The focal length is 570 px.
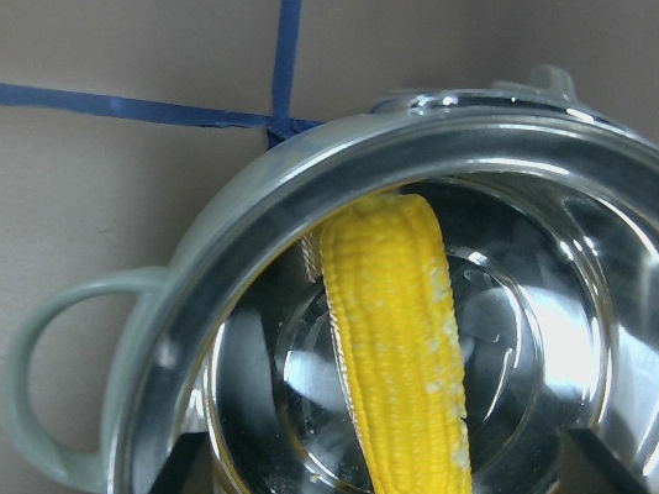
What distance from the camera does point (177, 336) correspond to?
0.585 ft

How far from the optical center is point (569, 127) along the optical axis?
0.600 ft

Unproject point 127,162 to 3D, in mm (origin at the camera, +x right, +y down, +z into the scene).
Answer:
(-104, -44, 296)

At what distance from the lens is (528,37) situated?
30.9 cm

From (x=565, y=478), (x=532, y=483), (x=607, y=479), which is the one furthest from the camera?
(x=532, y=483)

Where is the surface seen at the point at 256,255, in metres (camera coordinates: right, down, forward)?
(-0.023, 0.002, 0.178)

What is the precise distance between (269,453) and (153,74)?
0.644 ft

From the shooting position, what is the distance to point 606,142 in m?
0.19

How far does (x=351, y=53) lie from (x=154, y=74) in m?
0.10

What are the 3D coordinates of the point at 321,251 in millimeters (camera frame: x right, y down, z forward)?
(-3, 2, 229)

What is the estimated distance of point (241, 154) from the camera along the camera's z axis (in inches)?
11.77

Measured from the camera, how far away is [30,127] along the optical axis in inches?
11.34

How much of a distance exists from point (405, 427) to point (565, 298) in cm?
11.1

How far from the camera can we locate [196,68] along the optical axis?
291mm

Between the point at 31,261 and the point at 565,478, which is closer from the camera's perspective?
the point at 565,478

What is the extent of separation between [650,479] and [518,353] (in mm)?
79

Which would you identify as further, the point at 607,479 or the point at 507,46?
the point at 507,46

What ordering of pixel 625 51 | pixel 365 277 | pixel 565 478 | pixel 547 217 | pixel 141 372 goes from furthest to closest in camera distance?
pixel 625 51 > pixel 547 217 > pixel 365 277 > pixel 141 372 > pixel 565 478

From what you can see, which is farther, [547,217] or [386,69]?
[386,69]

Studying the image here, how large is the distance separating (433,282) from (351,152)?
7.4 centimetres

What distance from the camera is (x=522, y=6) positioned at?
1.004ft

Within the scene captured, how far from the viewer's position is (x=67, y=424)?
31.4cm

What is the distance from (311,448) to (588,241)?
0.546ft
